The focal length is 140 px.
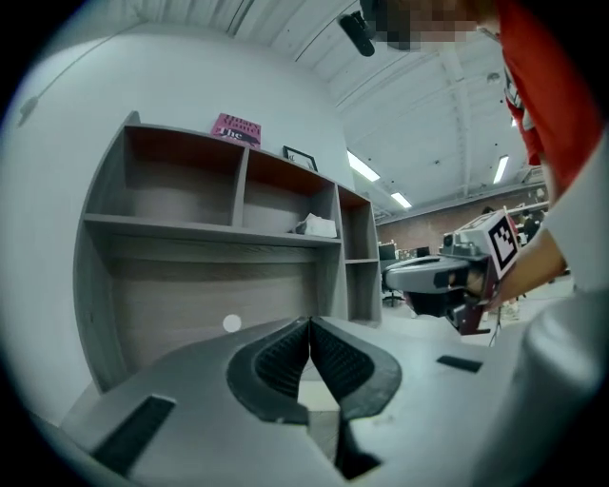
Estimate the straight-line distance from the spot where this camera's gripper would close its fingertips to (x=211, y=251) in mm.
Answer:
324

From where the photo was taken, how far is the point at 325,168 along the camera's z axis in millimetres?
680

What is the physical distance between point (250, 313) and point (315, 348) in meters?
0.341

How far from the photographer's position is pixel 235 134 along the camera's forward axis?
0.363 metres

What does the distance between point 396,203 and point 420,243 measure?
4.863 feet

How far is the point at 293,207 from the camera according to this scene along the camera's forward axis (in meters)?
0.514

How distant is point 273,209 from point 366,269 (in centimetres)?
47.4

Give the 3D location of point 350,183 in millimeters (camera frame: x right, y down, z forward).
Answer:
(270, -360, 802)

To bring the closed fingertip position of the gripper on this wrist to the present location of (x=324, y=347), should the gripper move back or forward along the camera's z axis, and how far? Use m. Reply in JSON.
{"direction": "back", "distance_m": 0.027}

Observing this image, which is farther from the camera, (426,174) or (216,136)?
(426,174)

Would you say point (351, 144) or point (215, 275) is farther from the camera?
point (351, 144)

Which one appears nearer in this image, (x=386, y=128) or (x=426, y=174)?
(x=386, y=128)

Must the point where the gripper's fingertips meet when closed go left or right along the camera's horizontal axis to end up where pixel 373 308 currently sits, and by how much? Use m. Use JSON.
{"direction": "right", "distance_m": 0.288}

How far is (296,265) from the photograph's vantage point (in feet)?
1.589

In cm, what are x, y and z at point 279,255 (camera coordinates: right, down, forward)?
(-8.1, 3.9, 43.6)

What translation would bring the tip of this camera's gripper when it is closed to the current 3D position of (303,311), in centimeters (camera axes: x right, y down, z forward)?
(-1.7, 18.5, 35.8)

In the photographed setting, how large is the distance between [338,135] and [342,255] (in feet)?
2.996

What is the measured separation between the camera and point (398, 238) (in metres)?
4.279

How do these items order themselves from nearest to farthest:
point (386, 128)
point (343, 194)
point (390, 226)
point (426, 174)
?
1. point (343, 194)
2. point (386, 128)
3. point (426, 174)
4. point (390, 226)

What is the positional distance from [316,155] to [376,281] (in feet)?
2.182

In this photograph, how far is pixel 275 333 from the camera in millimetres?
77

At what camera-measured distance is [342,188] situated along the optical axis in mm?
514

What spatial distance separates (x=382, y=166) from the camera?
2.451 meters

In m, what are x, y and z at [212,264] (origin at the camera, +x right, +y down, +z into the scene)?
(-0.239, 0.057, 0.329)

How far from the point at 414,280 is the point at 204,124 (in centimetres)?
68.6

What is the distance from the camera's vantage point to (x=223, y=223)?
14.03 inches

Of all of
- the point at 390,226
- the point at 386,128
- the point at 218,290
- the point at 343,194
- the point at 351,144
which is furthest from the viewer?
the point at 390,226
